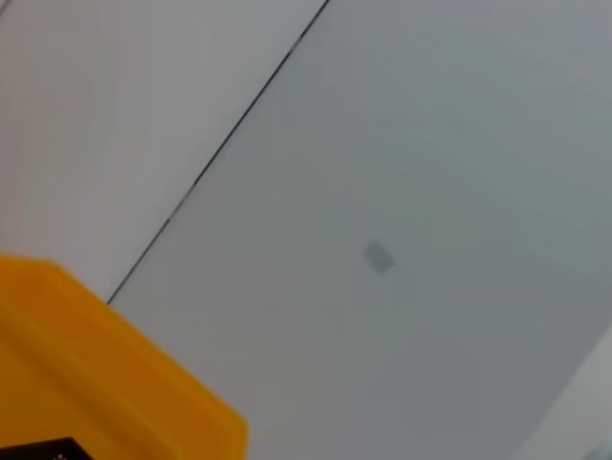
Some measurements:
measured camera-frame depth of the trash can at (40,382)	45.8 centimetres
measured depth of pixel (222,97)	79.6 centimetres
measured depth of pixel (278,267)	85.9 centimetres
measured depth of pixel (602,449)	208.4 centimetres
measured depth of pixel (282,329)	85.4 centimetres
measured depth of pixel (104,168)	69.3 centimetres
